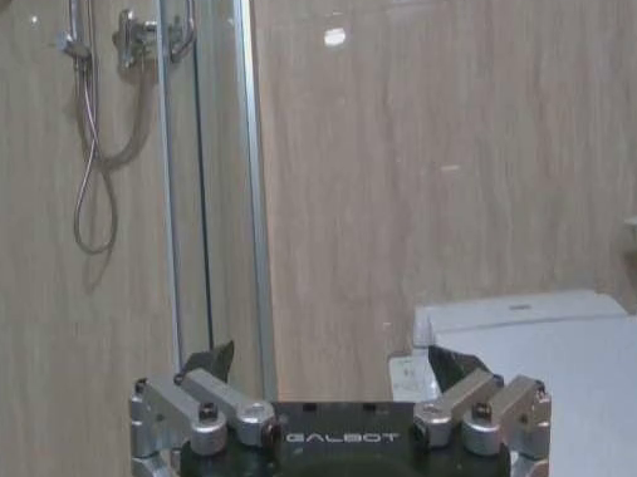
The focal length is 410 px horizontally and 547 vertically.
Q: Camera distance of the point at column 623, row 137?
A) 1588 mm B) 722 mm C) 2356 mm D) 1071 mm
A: D
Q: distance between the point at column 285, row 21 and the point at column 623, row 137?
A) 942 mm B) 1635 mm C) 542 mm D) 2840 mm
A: A
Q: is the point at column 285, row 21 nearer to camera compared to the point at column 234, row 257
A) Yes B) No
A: B
